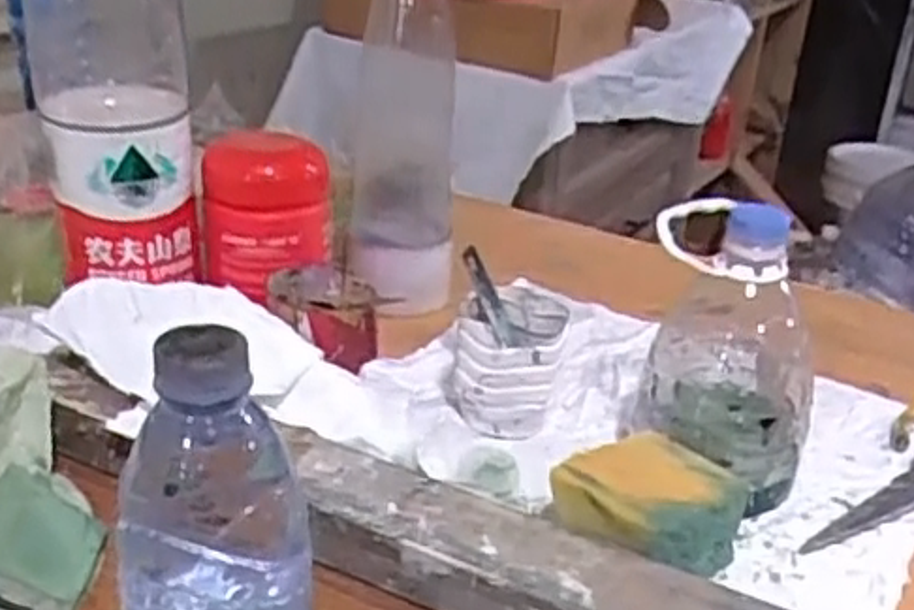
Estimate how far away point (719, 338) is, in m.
0.59
